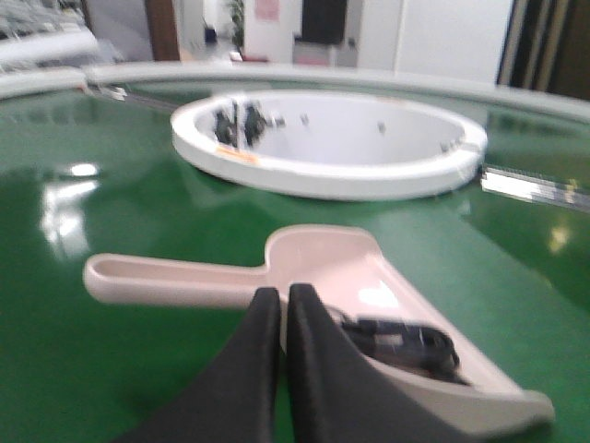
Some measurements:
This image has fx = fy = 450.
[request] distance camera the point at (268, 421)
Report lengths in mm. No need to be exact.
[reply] 72 mm
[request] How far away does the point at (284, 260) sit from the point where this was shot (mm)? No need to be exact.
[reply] 413 mm
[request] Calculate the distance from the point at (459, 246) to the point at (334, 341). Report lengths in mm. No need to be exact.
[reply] 477 mm
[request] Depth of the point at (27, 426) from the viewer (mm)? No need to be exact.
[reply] 283 mm
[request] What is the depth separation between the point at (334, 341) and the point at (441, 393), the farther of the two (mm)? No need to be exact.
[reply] 170 mm
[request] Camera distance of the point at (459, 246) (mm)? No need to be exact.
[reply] 530 mm
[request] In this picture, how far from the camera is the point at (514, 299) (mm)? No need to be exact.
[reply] 439 mm
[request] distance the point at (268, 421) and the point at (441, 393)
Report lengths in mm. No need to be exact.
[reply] 229 mm
